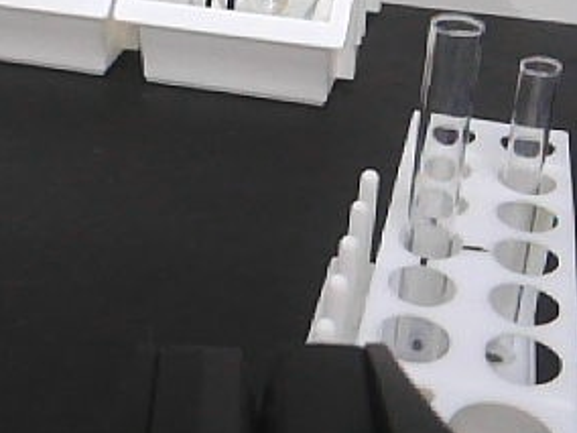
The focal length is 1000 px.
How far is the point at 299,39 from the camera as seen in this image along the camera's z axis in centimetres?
62.9

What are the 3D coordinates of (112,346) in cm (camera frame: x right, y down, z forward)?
(-8.0, 5.9, 46.3)

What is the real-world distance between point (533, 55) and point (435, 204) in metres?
0.429

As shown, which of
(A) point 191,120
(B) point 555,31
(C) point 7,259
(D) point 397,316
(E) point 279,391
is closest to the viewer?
(E) point 279,391

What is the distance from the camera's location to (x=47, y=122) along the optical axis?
63.9 centimetres

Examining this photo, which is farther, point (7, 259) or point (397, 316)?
point (7, 259)

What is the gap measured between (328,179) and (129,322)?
0.557 feet

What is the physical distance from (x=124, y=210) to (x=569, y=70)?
366 millimetres

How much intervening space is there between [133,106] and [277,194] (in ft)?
0.463

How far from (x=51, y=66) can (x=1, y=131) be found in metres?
0.096

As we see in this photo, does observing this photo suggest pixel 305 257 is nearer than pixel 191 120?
Yes

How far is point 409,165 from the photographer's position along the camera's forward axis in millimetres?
429

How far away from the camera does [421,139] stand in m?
0.370

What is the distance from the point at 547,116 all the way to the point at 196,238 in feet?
0.680

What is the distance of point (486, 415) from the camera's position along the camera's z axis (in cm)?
30.3

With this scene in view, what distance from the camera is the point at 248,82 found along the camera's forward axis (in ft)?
2.219

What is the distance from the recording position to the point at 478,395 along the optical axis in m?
0.309

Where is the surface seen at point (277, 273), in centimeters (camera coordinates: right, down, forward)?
(-0.6, 2.9, 51.5)

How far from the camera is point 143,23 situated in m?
0.647

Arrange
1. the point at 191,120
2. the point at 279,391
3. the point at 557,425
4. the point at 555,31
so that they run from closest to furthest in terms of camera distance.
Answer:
the point at 279,391
the point at 557,425
the point at 191,120
the point at 555,31

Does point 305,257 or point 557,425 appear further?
point 305,257

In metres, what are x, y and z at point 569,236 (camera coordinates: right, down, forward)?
(0.105, 0.007, 0.382)

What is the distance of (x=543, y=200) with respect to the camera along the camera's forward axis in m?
0.400
